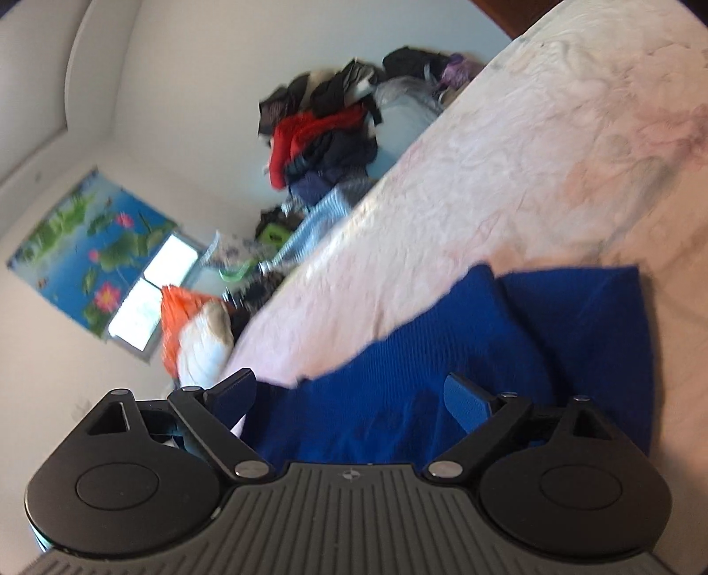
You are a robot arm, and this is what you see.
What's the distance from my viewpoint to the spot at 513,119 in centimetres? 26.0 centimeters
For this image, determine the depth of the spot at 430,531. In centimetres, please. 4.1 centimeters
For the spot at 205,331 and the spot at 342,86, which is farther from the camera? the spot at 342,86
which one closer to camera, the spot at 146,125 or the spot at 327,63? the spot at 327,63
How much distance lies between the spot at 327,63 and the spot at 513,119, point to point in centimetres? 207.9 centimeters
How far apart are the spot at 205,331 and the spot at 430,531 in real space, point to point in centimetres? 98.3 centimeters
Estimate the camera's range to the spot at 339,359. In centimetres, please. 32.7 centimeters
